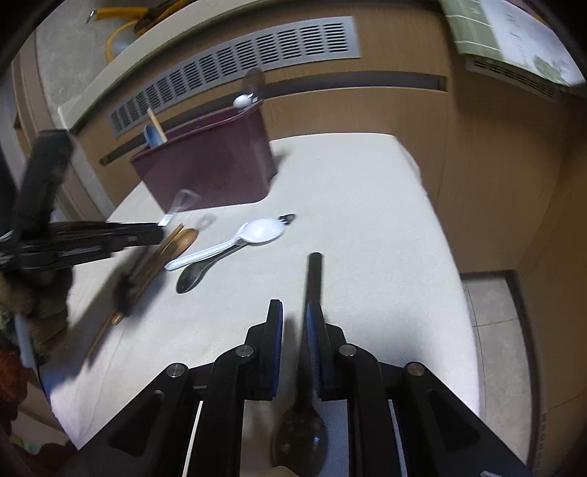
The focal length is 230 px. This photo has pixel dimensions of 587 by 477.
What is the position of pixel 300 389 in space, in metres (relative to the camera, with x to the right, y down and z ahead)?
(0.005, 0.083, 0.115)

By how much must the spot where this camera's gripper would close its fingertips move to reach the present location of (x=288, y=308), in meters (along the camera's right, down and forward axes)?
(-0.003, 0.006, 0.027)

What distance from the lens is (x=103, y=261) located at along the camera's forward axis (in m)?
0.272

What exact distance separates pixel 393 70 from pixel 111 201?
2.836 feet

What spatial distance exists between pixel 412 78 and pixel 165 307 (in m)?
0.471

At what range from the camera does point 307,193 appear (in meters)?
0.250

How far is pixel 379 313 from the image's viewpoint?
0.138 m

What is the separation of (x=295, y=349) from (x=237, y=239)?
0.392ft

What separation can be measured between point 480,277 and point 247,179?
872 mm

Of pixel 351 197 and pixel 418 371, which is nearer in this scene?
pixel 418 371

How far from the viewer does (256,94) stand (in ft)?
0.725

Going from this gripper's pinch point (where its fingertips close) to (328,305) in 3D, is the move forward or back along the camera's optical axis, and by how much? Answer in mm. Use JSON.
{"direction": "forward", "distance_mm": 22}

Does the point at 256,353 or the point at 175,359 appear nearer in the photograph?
the point at 256,353

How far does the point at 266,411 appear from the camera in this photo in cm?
10.9

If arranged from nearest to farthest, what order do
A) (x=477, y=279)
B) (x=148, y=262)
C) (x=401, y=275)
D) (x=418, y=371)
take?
(x=418, y=371)
(x=401, y=275)
(x=148, y=262)
(x=477, y=279)

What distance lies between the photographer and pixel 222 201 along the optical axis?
0.268m

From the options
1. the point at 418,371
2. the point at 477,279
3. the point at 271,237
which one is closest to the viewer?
the point at 418,371

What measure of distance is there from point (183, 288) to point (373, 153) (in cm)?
29.6

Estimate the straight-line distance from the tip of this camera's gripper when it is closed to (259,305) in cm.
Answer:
4.2

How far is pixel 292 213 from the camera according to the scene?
230mm

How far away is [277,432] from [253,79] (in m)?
0.330

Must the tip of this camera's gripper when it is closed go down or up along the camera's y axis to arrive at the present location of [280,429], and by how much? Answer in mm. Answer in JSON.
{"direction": "down", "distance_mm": 67}

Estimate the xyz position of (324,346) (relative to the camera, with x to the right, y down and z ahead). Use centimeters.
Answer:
(1.3, 3.9, 8.3)

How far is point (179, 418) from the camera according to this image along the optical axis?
48 millimetres

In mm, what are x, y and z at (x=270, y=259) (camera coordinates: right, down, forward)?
(-18, 9, 192)

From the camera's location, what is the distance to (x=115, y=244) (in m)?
0.148

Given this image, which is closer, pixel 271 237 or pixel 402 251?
pixel 402 251
